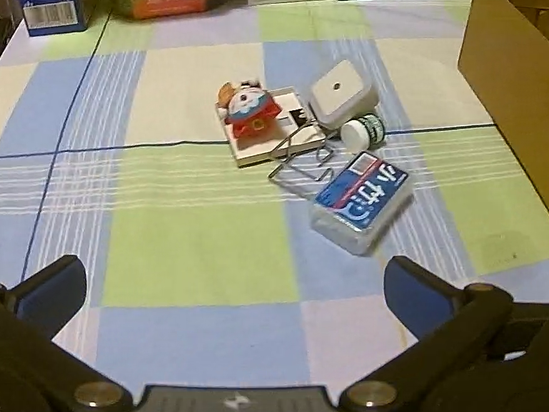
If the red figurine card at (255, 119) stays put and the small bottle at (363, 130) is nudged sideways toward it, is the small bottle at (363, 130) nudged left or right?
left

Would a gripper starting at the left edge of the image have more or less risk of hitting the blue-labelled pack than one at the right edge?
less

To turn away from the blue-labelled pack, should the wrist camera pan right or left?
left

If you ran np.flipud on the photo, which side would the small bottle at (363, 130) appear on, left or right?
right

